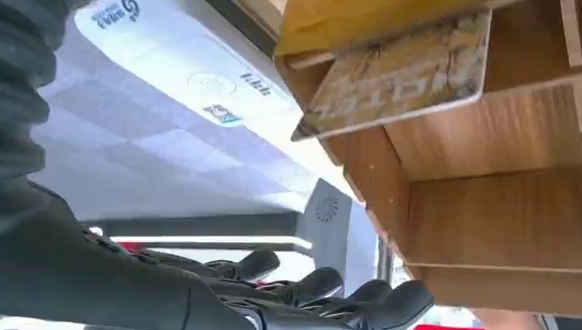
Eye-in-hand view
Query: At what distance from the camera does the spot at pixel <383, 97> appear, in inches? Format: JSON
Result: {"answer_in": 4.4}
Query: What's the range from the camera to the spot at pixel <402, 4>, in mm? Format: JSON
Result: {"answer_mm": 137}
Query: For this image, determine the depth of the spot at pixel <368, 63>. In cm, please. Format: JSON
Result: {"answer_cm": 13.6}
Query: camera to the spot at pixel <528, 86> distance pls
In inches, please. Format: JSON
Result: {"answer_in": 5.1}
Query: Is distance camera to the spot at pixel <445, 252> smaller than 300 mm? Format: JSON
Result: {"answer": true}
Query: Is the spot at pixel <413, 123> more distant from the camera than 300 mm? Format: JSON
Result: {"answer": false}
